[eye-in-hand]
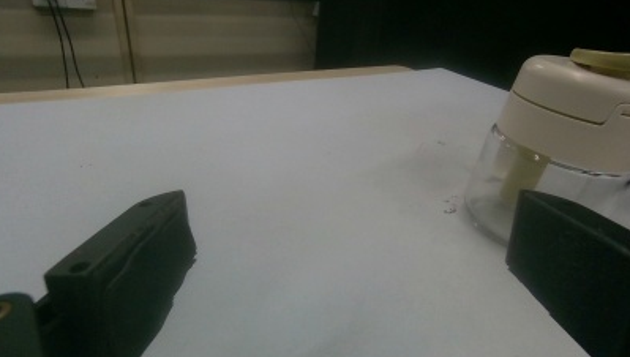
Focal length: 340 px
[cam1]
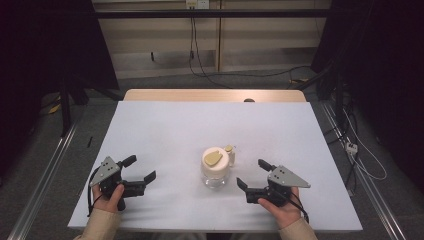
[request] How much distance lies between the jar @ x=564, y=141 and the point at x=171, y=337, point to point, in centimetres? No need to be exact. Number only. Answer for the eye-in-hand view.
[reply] 23
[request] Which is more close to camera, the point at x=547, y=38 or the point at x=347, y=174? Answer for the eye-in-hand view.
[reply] point at x=347, y=174
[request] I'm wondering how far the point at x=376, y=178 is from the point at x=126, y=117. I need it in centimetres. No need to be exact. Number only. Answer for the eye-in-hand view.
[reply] 24
